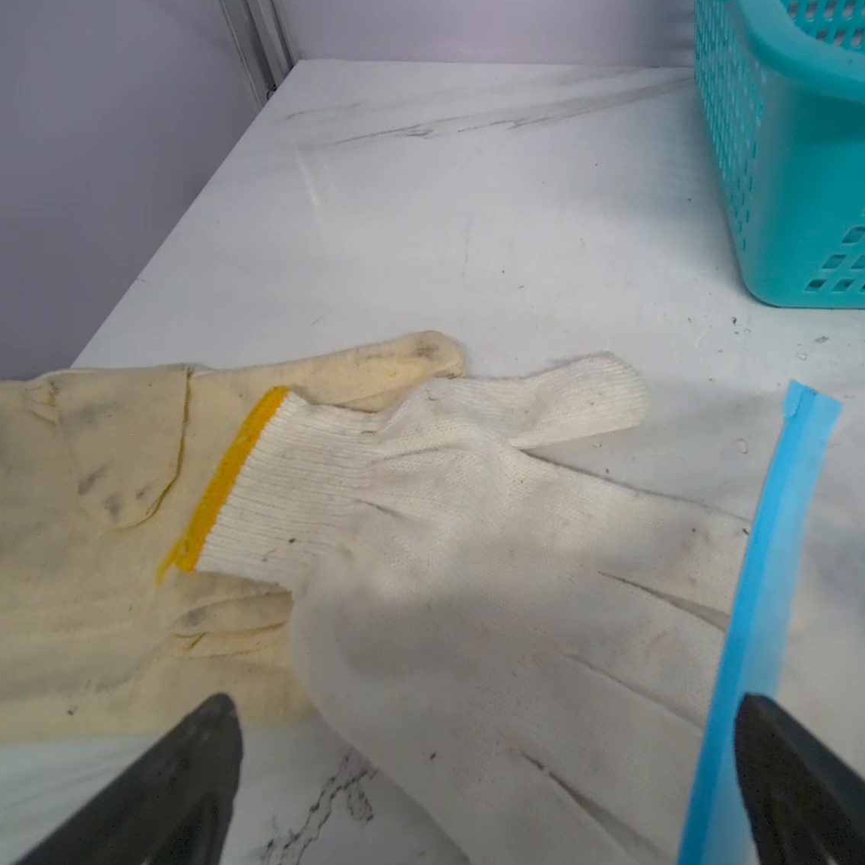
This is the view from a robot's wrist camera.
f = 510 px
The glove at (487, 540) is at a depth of 16.7 cm.
